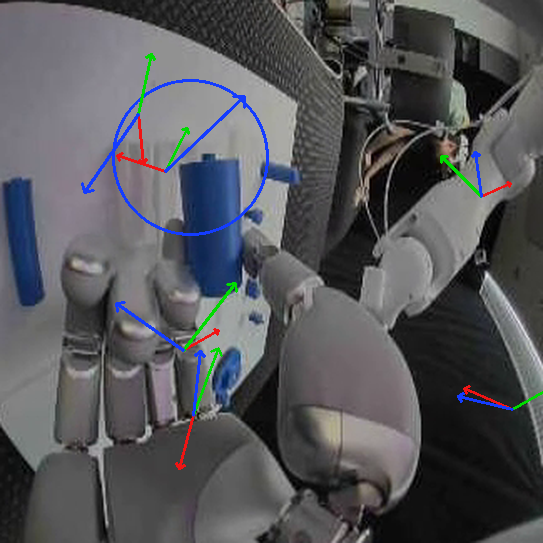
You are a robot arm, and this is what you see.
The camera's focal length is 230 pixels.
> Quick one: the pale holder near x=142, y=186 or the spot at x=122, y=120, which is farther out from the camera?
the pale holder near x=142, y=186
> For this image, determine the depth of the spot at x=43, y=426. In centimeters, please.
8.1 cm
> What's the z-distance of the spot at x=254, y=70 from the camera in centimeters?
20.4 cm
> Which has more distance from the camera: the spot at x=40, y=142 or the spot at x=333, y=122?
the spot at x=333, y=122
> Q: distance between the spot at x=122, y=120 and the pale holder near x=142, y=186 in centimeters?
3.6 cm
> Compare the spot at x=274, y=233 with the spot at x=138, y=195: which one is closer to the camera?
the spot at x=138, y=195
